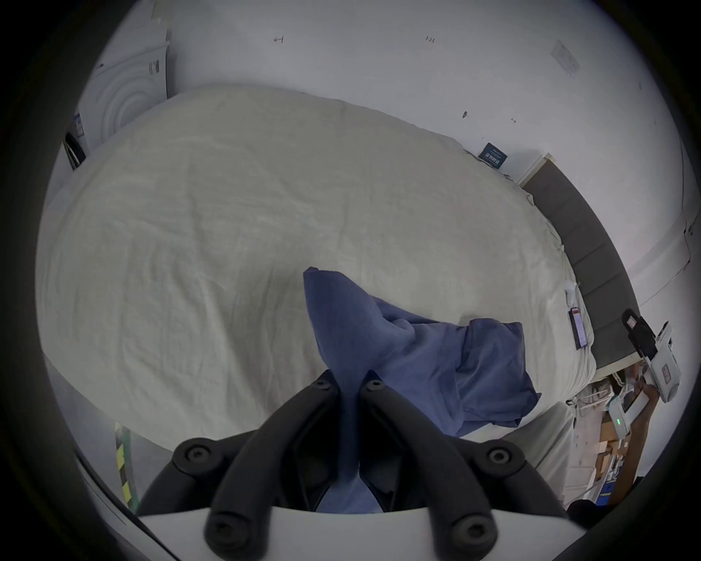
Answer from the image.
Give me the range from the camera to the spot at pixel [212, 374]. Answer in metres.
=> 0.195 m
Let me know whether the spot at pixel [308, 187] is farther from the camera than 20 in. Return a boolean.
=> false
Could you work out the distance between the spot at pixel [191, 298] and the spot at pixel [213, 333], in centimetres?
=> 6.0 cm
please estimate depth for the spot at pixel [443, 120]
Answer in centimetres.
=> 79.2 cm
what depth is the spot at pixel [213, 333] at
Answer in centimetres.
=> 21.5 cm
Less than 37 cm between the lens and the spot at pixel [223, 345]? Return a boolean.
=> true
